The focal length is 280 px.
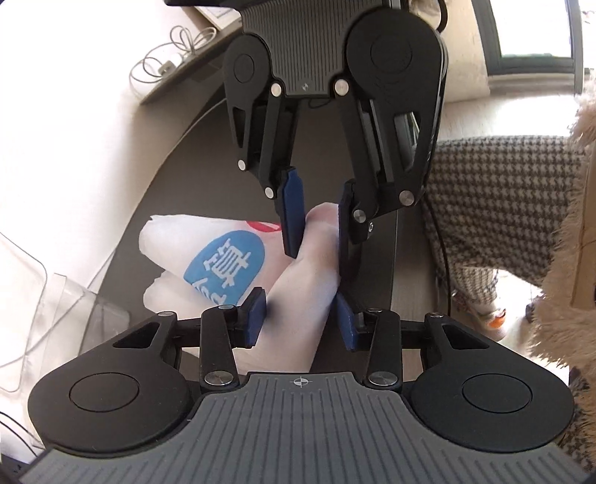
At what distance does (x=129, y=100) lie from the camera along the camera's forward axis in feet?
1.454

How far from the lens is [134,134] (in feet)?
1.516

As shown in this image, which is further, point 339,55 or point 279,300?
point 279,300

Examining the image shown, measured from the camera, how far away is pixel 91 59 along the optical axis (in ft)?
1.150

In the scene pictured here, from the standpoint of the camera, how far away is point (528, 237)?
273mm

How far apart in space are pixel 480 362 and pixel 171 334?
0.101 meters

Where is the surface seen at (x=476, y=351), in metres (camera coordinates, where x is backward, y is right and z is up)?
(-0.067, 0.054, -0.036)

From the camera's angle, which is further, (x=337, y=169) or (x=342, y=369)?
(x=337, y=169)

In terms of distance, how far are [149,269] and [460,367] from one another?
0.369 m

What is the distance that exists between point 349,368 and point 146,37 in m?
0.725

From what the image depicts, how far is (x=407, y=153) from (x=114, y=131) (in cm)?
53.5

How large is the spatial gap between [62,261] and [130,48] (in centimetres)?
46.2

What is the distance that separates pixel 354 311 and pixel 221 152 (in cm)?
37.9

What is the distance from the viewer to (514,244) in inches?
11.69

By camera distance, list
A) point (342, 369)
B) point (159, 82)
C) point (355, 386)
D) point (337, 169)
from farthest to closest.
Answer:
point (159, 82)
point (337, 169)
point (342, 369)
point (355, 386)

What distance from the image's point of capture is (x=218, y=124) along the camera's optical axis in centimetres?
49.8

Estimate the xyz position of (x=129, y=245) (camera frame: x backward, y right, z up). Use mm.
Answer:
(-404, -287, -21)

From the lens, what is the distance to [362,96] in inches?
3.84

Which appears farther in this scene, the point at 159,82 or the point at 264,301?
the point at 159,82

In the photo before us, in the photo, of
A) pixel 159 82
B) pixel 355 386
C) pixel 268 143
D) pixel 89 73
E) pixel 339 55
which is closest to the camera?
pixel 355 386

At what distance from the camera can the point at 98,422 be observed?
39 mm

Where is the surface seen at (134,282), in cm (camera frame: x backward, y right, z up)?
(-33.9, -23.4, -6.9)

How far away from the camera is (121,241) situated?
429mm
